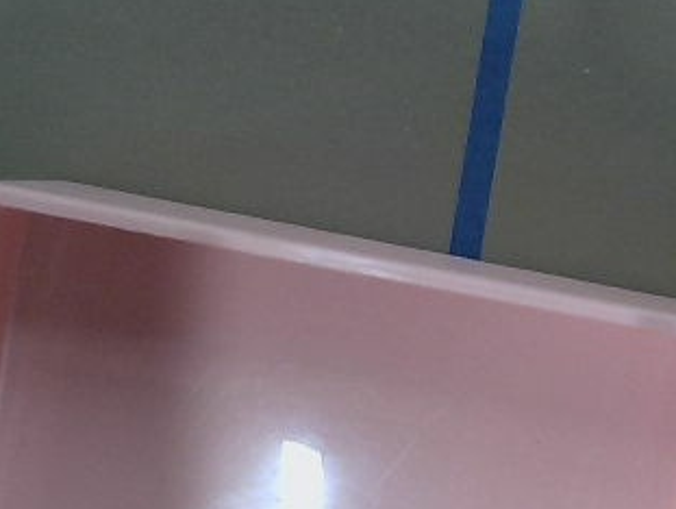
How far is the point at column 144, row 344 from where the picture was taken?
31.4 centimetres
Can you tell how far the point at column 157, row 112 is from the camera?
30.6 centimetres
Need depth of the point at column 637, row 420 from the camera.
31.9 centimetres
What is the distance between the camera and the point at column 422, row 410?
31.7 centimetres
